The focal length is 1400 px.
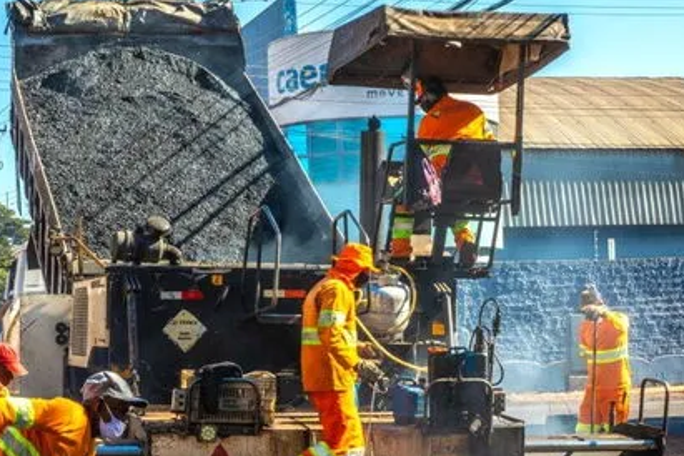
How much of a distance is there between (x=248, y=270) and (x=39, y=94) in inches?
135

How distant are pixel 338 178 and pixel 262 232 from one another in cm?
1705

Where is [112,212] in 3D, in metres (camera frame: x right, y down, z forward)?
(-1.65, -0.11, 10.07)

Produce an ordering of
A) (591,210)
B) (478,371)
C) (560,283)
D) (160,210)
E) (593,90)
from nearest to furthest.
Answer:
(478,371)
(160,210)
(560,283)
(591,210)
(593,90)

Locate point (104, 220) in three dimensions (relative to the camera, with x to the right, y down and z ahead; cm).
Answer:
(-171, -5, 1004)

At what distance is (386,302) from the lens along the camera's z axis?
317 inches

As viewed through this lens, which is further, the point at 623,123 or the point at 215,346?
the point at 623,123

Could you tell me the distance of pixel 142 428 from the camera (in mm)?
7404

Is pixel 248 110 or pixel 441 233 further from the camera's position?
pixel 248 110

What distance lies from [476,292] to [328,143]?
15.5ft

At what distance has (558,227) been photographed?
2848 centimetres

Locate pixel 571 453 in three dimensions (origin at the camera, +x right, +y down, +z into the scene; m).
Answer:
(1.33, 1.31, 8.09)

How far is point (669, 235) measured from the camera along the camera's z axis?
97.1 ft

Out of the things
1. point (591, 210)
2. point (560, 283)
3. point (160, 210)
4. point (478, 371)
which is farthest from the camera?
point (591, 210)

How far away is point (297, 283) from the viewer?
8.49 m

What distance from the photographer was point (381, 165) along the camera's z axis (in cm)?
842

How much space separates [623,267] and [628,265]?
118 millimetres

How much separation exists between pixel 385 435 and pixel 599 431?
3575 mm

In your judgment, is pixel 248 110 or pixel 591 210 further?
pixel 591 210

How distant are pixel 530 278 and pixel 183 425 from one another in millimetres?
16010

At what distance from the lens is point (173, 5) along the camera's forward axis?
1175 centimetres

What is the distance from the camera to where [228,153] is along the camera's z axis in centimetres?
1049

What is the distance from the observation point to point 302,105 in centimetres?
2676
